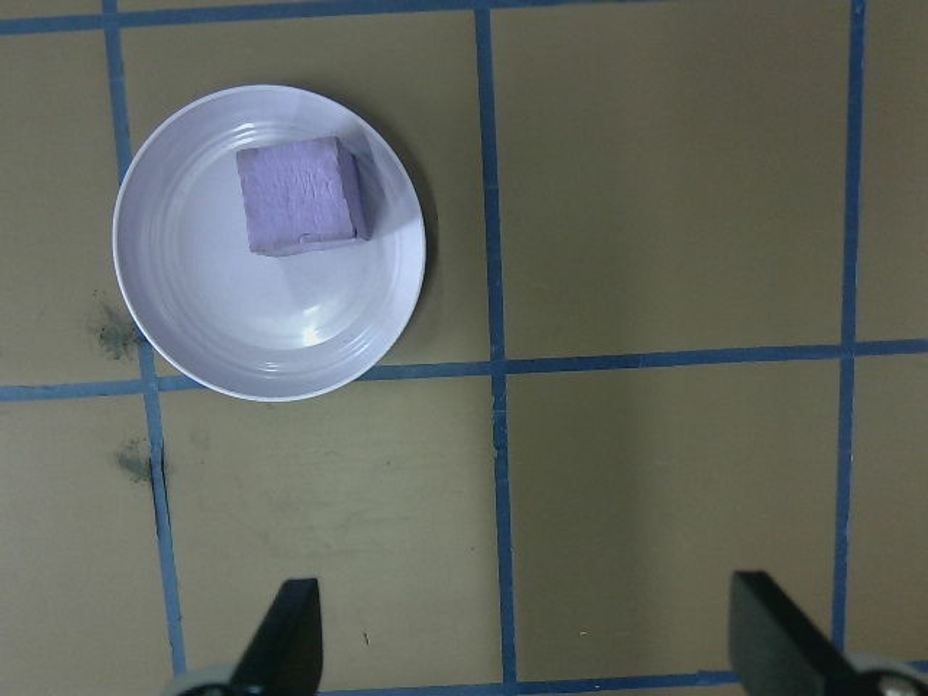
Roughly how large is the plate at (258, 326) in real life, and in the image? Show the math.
Actual size ≈ 20.0 cm
Edge pixels: (268, 86), (268, 400)
Apparent size = 400 - 86 = 314 px
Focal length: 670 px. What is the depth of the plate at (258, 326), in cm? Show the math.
Depth = focal length · actual size / apparent size = 670 · 20.0 / 314 = 42.7 cm
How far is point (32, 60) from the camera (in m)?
0.438
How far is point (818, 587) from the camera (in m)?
0.484
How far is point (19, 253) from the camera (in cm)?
45.3
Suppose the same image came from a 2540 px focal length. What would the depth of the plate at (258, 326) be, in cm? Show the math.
Depth = focal length · actual size / apparent size = 2540 · 20.0 / 314 = 161.8 cm
